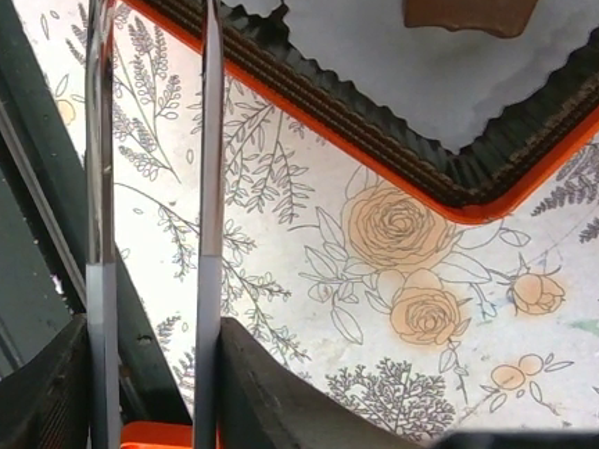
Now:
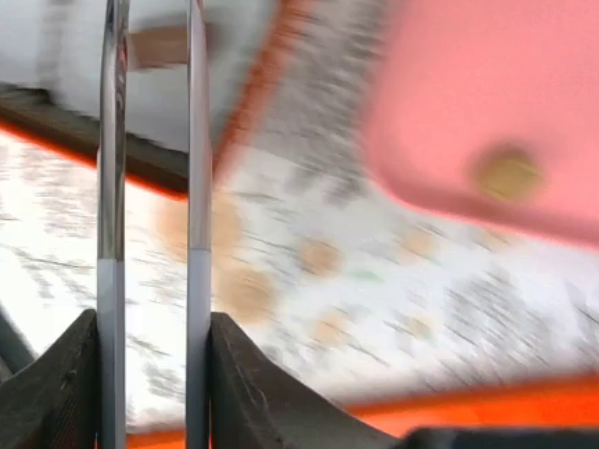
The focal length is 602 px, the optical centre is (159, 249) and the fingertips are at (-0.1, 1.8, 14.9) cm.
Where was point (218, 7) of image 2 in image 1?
out of view
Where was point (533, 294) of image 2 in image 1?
out of view
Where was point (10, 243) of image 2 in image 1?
[154, 194]
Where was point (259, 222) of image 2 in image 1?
[482, 239]
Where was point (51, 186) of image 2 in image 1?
[229, 139]
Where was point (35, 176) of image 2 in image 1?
[211, 123]
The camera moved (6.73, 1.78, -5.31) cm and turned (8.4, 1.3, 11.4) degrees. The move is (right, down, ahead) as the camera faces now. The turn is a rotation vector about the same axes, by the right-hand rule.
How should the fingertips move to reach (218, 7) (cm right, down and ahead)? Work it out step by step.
In image 1: out of view, so can't triangulate
Depth ≈ 24.1 cm
Right of the camera = (x − centre x) × depth / focal length = (218 − 159) × 24.1 / 602 = 2.4 cm
Down from the camera = (y − centre y) × depth / focal length = (7 − 249) × 24.1 / 602 = -9.7 cm
From the fingertips = (right, down, depth) − fingertips = (2.4, -9.7, 24.1) − (-0.1, 1.8, 14.9) = (2.5, -11.5, 9.2) cm
Between the fingers? no
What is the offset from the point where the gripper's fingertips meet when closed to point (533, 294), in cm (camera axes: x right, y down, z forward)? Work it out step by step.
In image 1: out of view, so can't triangulate
Depth ≈ 26.7 cm
Right of the camera ≈ 16.8 cm
Down from the camera ≈ 2.0 cm
From the fingertips = (right, down, depth) − fingertips = (16.8, 2.0, 26.7) − (-0.1, 1.8, 14.9) = (16.9, 0.2, 11.8) cm
Between the fingers? no
